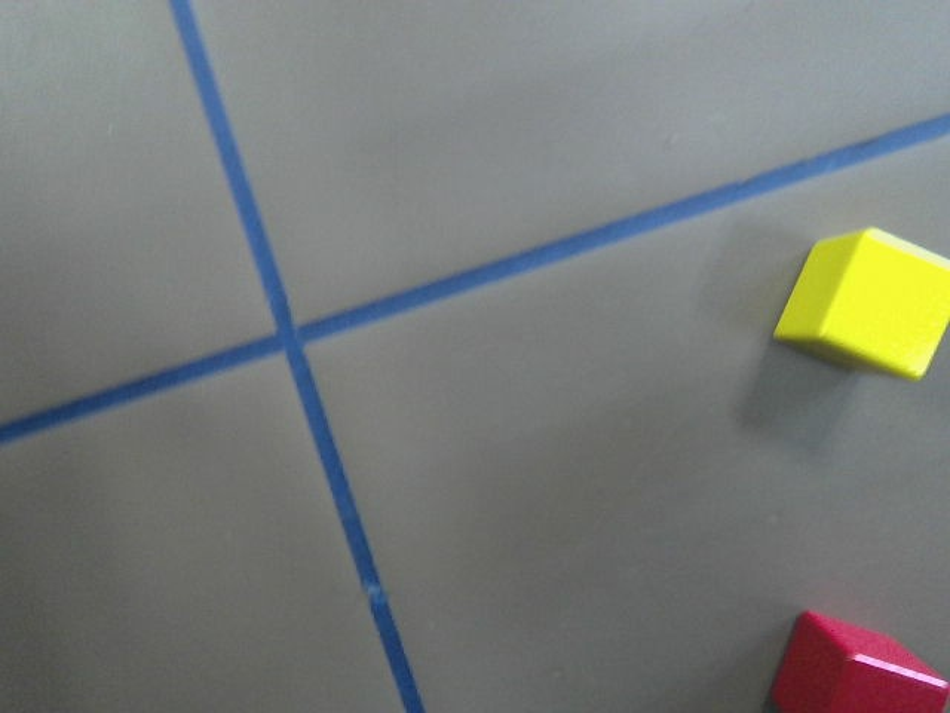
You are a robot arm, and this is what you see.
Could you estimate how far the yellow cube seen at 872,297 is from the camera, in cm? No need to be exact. around 30 centimeters
